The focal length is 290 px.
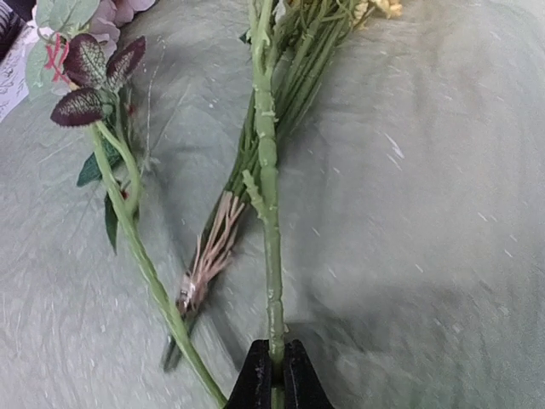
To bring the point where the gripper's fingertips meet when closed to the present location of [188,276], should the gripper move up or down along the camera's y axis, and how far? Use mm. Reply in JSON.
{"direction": "up", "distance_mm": 24}

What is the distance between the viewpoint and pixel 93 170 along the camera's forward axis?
136mm

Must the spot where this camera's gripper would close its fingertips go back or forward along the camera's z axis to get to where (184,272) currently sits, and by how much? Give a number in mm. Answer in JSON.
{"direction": "forward", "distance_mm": 18}

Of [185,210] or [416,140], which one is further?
[185,210]

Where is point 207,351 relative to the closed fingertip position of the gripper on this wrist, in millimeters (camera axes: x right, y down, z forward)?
(-28, 7, 9)

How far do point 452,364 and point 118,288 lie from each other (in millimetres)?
144

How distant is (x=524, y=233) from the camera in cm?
8.3

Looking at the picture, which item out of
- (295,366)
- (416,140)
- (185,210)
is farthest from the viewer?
(185,210)

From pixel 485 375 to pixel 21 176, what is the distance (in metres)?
0.287

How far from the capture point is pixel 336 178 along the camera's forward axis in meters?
0.103

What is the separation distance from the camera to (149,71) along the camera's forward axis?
0.146 meters

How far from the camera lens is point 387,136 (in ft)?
0.331

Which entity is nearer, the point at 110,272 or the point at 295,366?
the point at 295,366

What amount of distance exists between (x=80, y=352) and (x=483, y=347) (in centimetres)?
18.4

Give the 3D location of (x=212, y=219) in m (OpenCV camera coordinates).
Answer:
(-0.023, 0.006, 0.109)

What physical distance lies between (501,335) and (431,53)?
12.1cm

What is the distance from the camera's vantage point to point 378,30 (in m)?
0.118

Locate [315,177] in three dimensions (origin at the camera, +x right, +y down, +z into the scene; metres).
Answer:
(0.015, -0.009, 0.106)

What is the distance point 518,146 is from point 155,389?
185 mm

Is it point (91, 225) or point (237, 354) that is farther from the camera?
point (91, 225)

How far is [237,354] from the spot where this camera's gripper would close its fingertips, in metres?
0.017

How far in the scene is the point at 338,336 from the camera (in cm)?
9.2

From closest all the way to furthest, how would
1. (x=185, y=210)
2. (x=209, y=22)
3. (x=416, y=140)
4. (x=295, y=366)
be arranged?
1. (x=295, y=366)
2. (x=416, y=140)
3. (x=185, y=210)
4. (x=209, y=22)

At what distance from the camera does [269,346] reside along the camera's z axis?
87 millimetres

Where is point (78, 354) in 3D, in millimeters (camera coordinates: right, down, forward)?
(-102, 80, 114)

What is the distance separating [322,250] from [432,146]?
0.056m

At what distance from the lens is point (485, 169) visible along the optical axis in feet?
0.285
